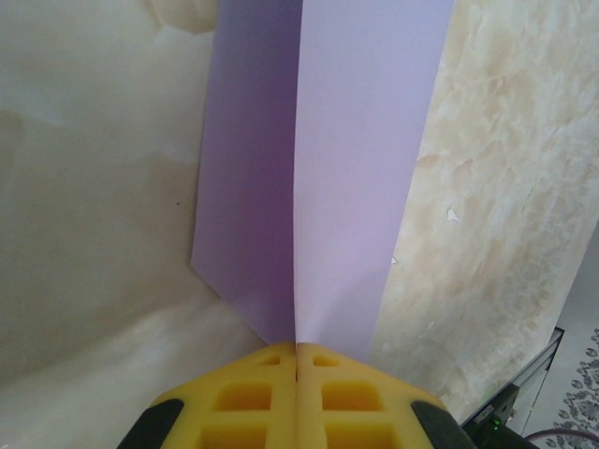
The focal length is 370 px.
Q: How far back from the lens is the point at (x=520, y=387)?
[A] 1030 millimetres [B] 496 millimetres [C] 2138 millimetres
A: [B]
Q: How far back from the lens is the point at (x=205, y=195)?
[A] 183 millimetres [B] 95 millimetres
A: [B]
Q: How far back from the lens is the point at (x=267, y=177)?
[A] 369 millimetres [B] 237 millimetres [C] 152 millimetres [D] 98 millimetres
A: [D]
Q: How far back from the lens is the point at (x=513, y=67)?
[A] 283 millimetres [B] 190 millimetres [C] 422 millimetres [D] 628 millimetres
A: [B]
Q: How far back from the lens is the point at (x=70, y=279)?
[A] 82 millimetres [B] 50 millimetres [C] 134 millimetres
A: [A]
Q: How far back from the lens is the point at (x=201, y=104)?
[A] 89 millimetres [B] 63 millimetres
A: [A]
